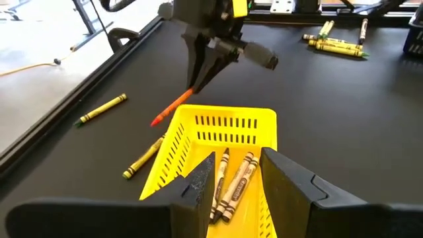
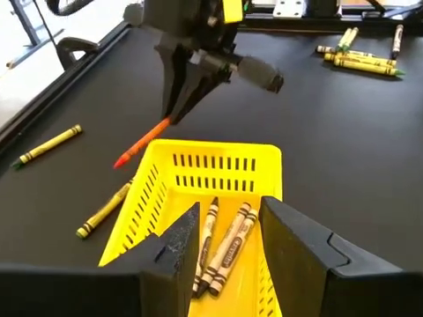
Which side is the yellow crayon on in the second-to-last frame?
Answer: Left
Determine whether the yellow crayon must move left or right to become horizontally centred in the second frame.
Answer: Right
